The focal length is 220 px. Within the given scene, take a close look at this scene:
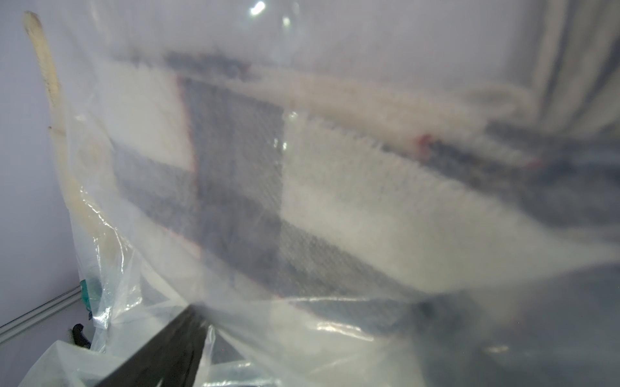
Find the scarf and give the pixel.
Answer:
[234,168]

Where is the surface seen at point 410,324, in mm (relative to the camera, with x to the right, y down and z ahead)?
(49, 58, 101)

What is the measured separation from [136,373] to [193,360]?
0.030 m

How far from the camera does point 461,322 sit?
0.091m

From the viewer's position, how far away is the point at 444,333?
0.238 feet

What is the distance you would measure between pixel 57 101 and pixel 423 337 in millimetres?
389

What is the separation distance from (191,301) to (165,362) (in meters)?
0.111

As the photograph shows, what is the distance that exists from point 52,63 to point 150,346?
30.5cm

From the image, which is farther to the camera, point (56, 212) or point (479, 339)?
point (56, 212)

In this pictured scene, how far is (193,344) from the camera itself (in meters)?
0.086

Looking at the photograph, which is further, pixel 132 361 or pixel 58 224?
pixel 58 224

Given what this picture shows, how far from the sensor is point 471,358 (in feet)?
0.207

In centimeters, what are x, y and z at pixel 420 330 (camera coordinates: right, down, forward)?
(4.6, 5.2, 8.7)

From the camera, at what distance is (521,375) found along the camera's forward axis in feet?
0.271

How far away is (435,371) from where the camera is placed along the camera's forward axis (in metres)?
0.082

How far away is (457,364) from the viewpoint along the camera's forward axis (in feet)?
0.219

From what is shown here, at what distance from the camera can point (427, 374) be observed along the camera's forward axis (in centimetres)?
8.3

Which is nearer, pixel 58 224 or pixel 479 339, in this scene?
pixel 479 339
